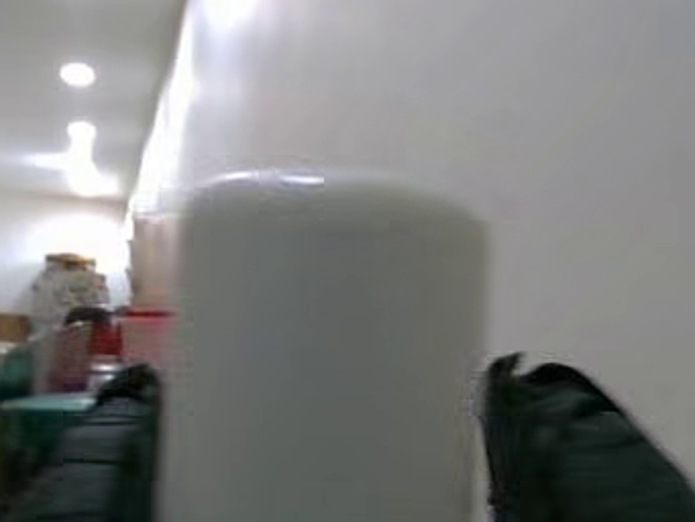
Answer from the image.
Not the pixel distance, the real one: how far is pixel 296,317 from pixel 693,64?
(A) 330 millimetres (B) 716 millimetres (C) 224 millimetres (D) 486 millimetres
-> (A)
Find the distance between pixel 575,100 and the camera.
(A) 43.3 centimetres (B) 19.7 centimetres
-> (A)
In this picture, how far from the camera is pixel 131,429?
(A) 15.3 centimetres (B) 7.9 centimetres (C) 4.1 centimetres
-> (B)
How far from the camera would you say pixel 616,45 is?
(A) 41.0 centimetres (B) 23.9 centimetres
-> (A)
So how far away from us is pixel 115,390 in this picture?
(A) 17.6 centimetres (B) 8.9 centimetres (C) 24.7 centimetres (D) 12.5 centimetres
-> (B)
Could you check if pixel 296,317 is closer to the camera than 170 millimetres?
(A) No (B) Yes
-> (B)
